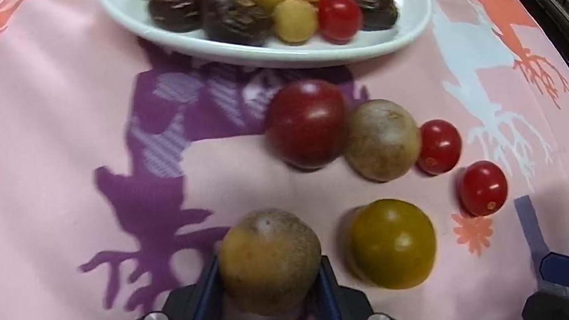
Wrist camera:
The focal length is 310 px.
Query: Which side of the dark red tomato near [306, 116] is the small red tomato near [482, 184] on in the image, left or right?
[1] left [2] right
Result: 2
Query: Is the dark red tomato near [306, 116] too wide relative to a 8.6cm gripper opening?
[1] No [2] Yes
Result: 1
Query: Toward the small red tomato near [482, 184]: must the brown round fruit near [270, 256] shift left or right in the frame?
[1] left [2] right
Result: 2
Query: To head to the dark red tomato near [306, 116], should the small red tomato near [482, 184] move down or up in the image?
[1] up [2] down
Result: 1
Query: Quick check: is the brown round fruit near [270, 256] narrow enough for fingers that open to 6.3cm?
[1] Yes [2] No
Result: 1
